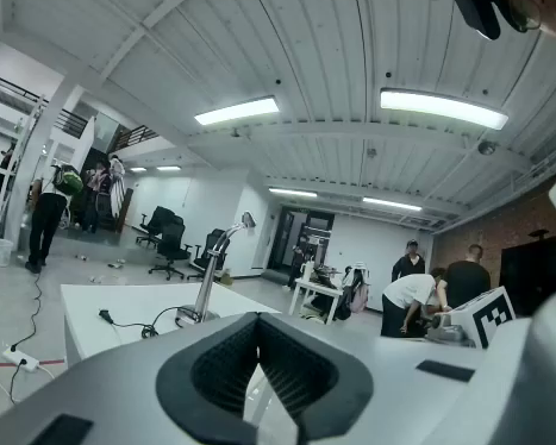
The spot at (177,319) or the spot at (300,237): which one is farther away from the camera? Answer in a sentence.
It would be the spot at (300,237).
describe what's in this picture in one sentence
A wide-angle view over a gripper shows a large room with a lamp on a table in front, office chairs behind it, and several people standing or bending over around the space.
Say the depth of the desk lamp at pixel (212,271). Tell me briefly.
Depth: 54cm.
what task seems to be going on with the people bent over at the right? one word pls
Unclear
For the spot at (157,276) and the spot at (217,136), which is farther from the camera? Tell me briefly.
Farther: the spot at (217,136)
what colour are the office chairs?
Black
